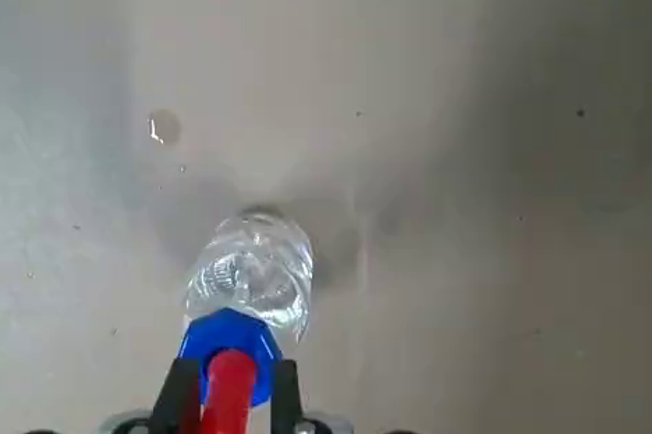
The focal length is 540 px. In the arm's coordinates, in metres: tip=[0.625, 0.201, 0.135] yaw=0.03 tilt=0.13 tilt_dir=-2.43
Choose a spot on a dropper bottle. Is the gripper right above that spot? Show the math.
Dropper bottle: at (244, 271)
Where the gripper would land: (237, 385)
Offset right in the image ≈ -0.007 m
Offset up in the image ≈ 0.013 m
Image right, in the arm's axes = (cos(yaw), sin(yaw)) = (cos(0.03), sin(0.03)) = (1.000, 0.030)
Image up, in the arm's axes = (-sin(yaw), cos(yaw)) = (-0.030, 1.000)
Move = offset right × image right + offset up × image up = -0.007 × (1.000, 0.030) + 0.013 × (-0.030, 1.000) = (-0.007, 0.013) m
Goal = tip + move = (0.625, 0.201) + (-0.007, 0.013) = (0.618, 0.214) m
Distance to move = √((-0.007)² + 0.013²) = 0.015 m
Lined up (within 0.02 m)? 0.015 < 0.02, so yes
